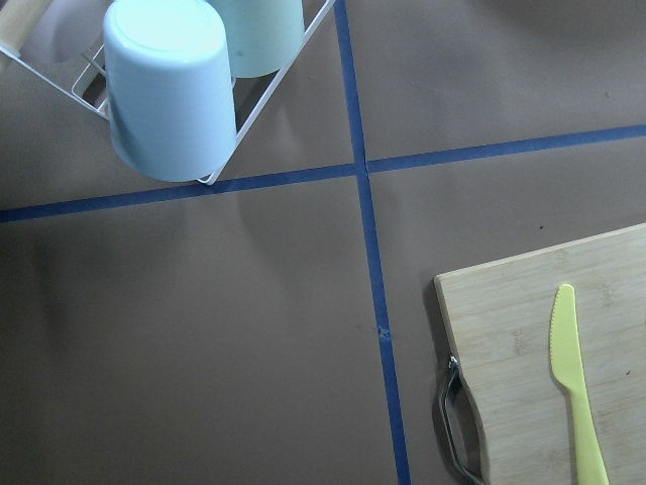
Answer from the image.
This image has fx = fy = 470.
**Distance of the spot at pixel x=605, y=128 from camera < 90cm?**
yes

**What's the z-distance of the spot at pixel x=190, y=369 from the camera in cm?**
37.1cm

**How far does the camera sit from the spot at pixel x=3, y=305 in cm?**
37.1cm

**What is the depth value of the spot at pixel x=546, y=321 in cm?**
35.9cm

